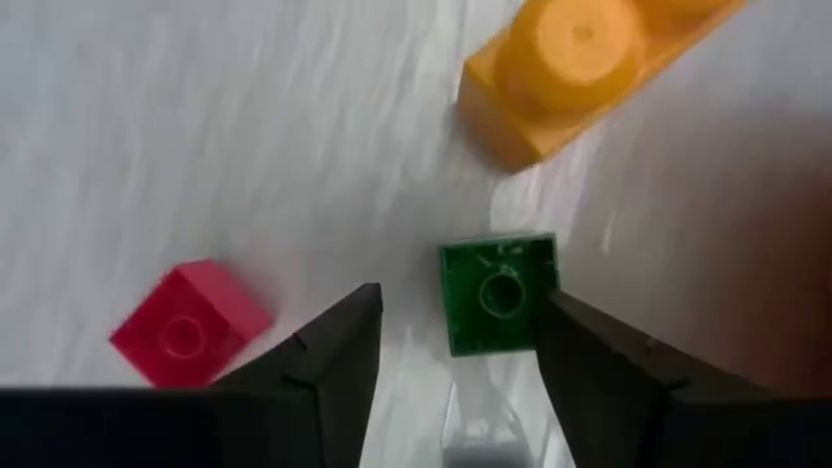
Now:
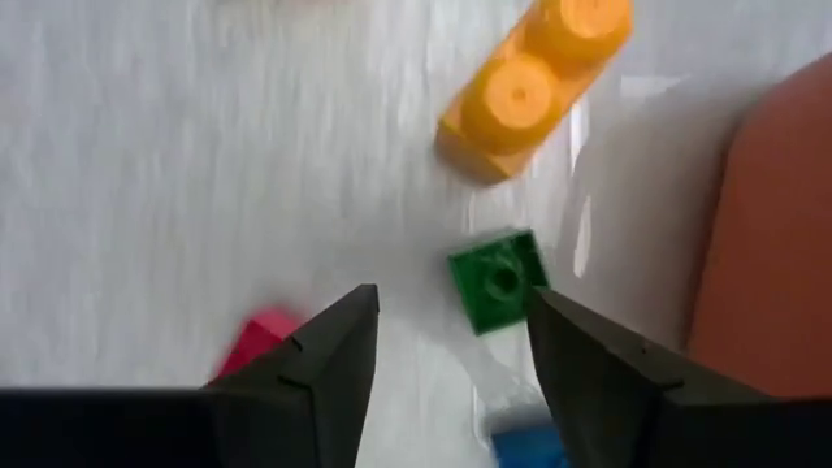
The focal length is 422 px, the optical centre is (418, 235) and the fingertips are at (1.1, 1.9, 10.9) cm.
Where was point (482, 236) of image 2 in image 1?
[488, 232]
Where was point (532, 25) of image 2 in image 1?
out of view
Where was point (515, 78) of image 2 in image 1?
[582, 10]
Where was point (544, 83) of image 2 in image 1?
[623, 26]
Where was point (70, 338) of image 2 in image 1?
out of view
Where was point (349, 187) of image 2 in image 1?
[337, 144]
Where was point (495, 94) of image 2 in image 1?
[550, 27]
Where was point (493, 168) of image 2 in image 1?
[523, 144]
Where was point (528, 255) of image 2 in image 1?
[543, 267]
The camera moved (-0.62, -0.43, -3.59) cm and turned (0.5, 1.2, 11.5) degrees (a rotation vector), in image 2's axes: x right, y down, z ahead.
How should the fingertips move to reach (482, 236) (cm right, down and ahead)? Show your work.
Match in image 1: (488, 232)
Lens distortion: small
Without the rotation = (488, 232) rotated by (-0.5, -1.2, -11.5) degrees = (477, 223)
Disparity in y = 223 - 236 = -13 px
Pixels from centre = 223 - 235 = -12 px
Depth = (focal length * move down - pixels from centre * move ahead) / disparity = (422 * (-0.43) - (-12) * (-3.59)) / (-13) = (-181.46 - 43.08) / (-13) = -224.54 / (-13) = 17.3 cm
Right of the camera = (x - centre x) * depth / focal length = (482 - 418) * 17.3 / 422 = 2.6 cm
Down from the camera = (y - centre y) * depth / focal length = (236 - 235) * 17.3 / 422 = 0.0 cm
Offset = (right, down, depth) - fingertips = (2.6, 0.0, 17.3) - (1.1, 1.9, 10.9) = (1.5, -1.9, 6.4) cm
Would closing now pinch that exact spot? no
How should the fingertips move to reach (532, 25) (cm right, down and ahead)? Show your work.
Match in image 1: out of view, so can't triangulate
Depth ~ 12.5 cm
Right of the camera = (x - centre x) * depth / focal length = (532 - 418) * 12.5 / 422 = 3.4 cm
Down from the camera = (y - centre y) * depth / focal length = (25 - 235) * 12.5 / 422 = -6.2 cm
Offset = (right, down, depth) - fingertips = (3.4, -6.2, 12.5) - (1.1, 1.9, 10.9) = (2.3, -8.1, 1.6) cm
Would closing now pinch that exact spot? no
